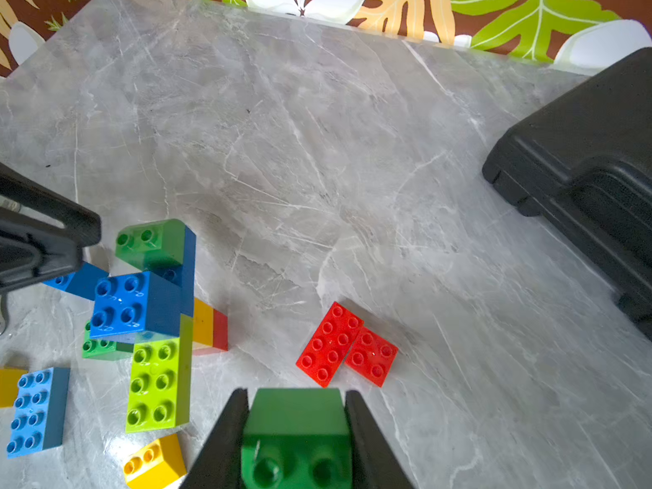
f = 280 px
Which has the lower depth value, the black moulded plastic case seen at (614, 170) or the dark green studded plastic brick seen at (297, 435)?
dark green studded plastic brick
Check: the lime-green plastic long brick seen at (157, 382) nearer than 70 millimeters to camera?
no
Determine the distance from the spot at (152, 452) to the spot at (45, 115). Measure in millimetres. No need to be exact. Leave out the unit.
494
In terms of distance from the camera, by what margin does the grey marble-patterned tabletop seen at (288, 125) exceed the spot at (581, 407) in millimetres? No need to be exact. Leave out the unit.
125
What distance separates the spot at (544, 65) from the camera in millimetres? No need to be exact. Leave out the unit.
408
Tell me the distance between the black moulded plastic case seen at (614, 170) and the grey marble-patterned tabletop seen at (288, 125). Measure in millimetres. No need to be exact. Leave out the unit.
322
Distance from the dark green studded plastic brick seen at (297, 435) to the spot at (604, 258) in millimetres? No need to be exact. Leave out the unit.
305
